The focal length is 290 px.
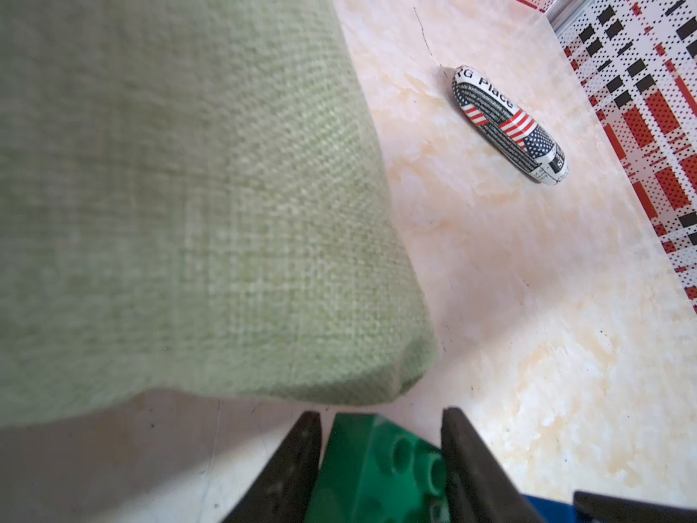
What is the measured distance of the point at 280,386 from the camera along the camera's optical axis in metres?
0.07

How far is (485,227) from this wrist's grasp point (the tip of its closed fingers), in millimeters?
216

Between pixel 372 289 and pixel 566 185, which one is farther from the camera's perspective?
pixel 566 185

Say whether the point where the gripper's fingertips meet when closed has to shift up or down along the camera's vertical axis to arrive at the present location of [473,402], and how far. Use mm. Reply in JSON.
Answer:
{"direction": "down", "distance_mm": 43}

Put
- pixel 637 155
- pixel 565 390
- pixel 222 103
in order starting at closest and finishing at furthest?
pixel 222 103 < pixel 565 390 < pixel 637 155

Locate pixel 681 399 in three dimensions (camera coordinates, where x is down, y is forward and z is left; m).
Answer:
(0.150, 0.301, -0.386)

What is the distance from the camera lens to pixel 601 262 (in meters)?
0.32

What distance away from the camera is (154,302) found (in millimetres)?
50

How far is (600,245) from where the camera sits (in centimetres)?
32.9

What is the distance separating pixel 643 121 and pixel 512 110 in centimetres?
39.3

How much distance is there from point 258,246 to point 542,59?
569mm

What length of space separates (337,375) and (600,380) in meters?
0.32

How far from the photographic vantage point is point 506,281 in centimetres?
24.8

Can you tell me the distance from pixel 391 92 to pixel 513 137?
129 mm

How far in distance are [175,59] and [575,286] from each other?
1.179 ft

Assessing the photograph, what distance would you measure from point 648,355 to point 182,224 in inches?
18.02

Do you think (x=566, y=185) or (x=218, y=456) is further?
(x=566, y=185)

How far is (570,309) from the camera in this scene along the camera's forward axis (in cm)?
27.1

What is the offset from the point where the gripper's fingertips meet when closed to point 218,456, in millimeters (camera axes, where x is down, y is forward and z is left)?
(34, 47, 69)

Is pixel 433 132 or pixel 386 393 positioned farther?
pixel 433 132

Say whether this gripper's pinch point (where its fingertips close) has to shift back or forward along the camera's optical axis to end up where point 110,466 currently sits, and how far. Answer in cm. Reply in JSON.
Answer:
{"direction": "forward", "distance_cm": 3.5}

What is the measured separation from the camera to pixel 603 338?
0.28 metres

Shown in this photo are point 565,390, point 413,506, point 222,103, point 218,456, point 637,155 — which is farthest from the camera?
point 637,155

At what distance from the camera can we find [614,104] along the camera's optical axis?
0.47m

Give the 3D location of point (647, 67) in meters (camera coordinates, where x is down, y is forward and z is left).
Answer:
(-0.298, 0.427, -0.491)

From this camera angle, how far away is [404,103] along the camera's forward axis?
0.27 metres

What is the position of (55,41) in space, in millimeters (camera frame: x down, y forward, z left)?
(-28, 44, 40)
